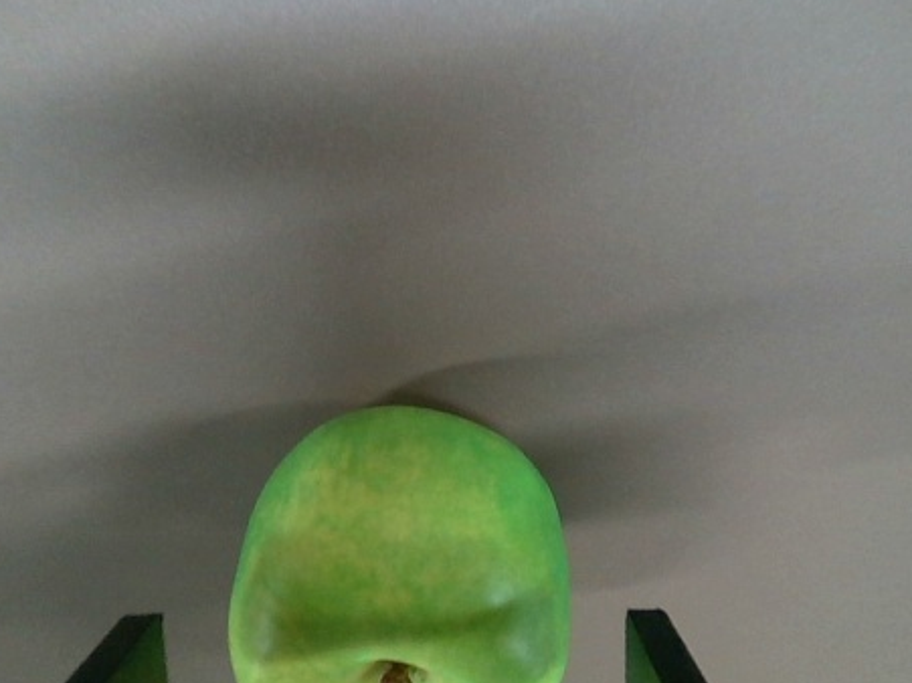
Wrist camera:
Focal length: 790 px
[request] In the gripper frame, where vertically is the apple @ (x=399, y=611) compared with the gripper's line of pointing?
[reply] Offset is 0.5 cm up.
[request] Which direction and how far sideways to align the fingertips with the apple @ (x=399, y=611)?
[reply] It's 0.1 cm to the right.
